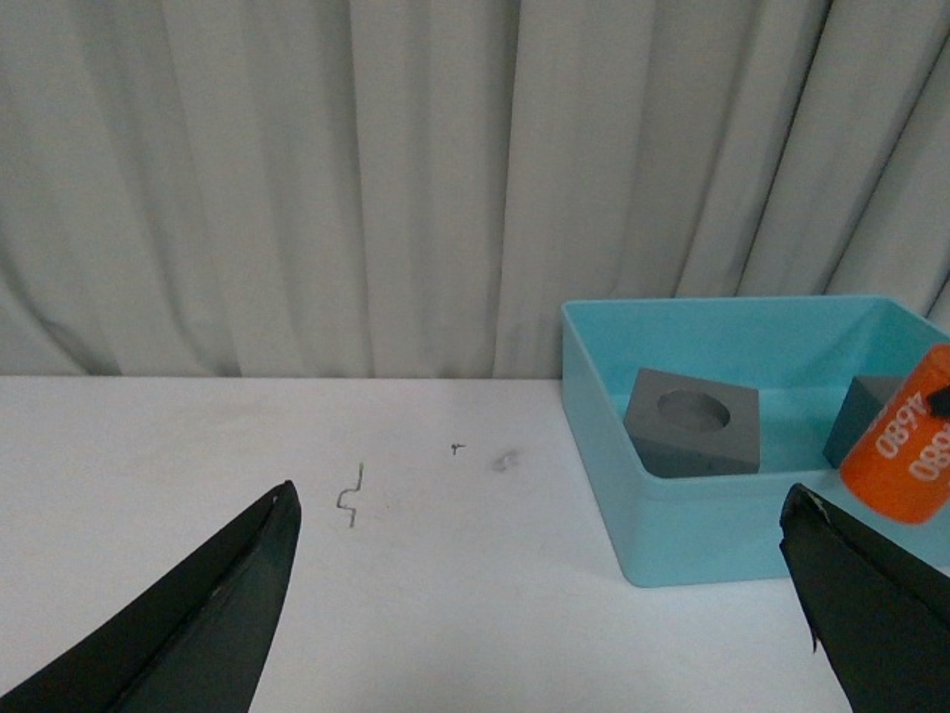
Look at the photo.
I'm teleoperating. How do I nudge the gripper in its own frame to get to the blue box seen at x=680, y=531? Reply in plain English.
4.6 inches right, 7.7 inches down and 7.1 inches forward in the hand's frame.
